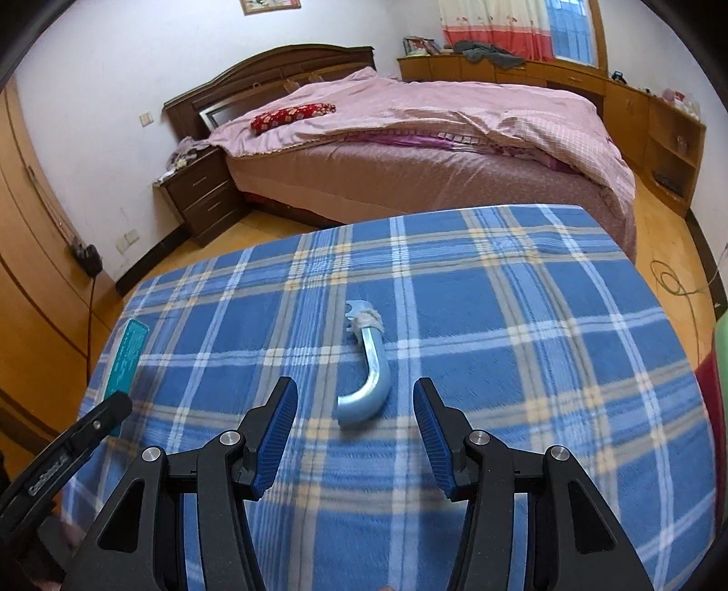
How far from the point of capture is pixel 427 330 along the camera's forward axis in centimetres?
16.4

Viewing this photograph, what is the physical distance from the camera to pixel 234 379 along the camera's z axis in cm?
17.1

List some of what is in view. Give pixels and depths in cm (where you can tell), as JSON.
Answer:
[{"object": "pink-covered bed", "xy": [432, 137], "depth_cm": 65.0}, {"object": "green-rimmed red bin", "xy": [721, 346]}, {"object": "dark nightstand", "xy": [200, 191], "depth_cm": 135.7}, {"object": "curved pale-blue tube", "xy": [374, 375], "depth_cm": 13.9}, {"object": "tablecloth", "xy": [523, 364], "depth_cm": 13.4}]

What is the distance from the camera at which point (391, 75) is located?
2.316 metres

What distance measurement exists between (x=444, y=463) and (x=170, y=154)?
2098 mm

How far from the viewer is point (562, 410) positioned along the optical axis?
4.33 inches

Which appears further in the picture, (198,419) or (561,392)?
(198,419)

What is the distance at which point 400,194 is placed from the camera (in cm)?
79.2

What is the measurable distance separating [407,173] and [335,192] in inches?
13.84

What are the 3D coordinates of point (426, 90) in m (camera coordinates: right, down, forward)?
(0.403, -1.296, 1.241)

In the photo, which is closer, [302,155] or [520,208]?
[520,208]

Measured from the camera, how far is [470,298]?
17.2cm

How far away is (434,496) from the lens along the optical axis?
10.3 cm

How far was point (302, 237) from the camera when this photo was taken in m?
0.263

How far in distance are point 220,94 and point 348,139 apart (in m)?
1.390

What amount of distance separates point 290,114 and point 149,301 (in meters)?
1.274

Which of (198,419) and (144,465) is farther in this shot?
(198,419)

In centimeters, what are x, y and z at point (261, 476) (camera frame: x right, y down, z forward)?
(-2.8, 4.8, 6.8)
